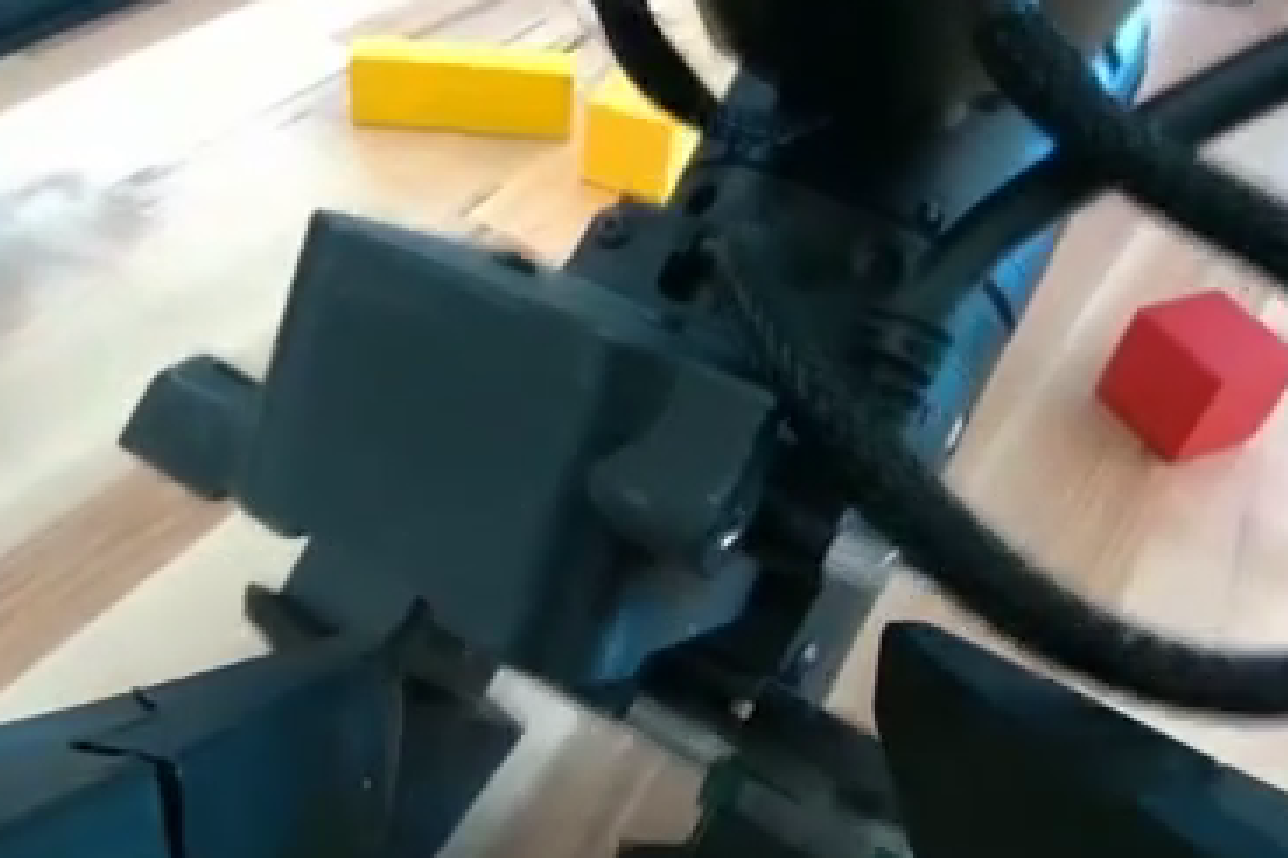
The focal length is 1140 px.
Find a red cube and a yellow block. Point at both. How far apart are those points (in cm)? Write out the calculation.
Red cube: at (1202, 369), depth ≈ 28.1 cm
Yellow block: at (495, 89), depth ≈ 37.8 cm
Gap across the image ≈ 20.7 cm
Depth gap = 37.8 - 28.1 = 9.7 cm
Distance = √(gap across the image² + depth gap²) = √(20.7² + 9.7²) = 22.9 cm
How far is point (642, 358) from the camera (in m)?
0.11
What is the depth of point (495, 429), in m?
0.12
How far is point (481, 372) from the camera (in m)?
0.12
